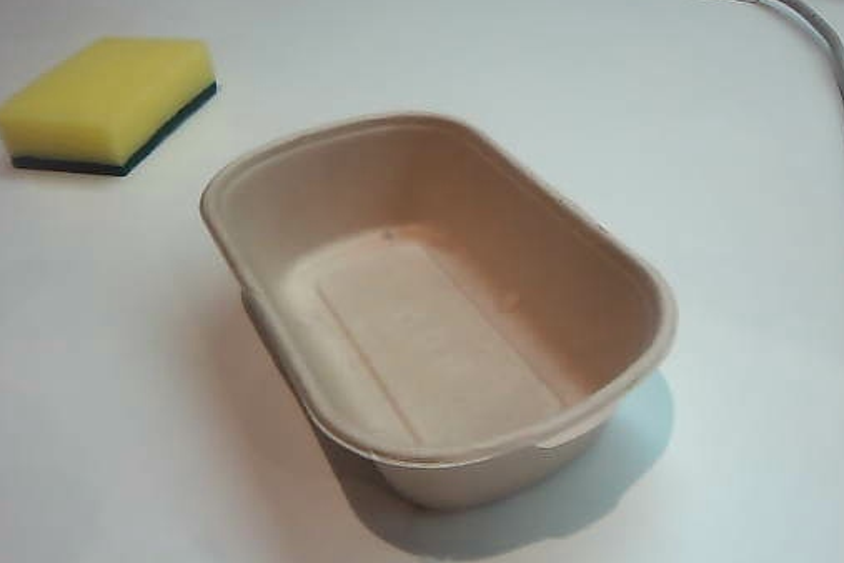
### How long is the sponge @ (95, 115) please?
Around 4.8 inches

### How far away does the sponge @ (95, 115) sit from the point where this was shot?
Around 15.0 inches

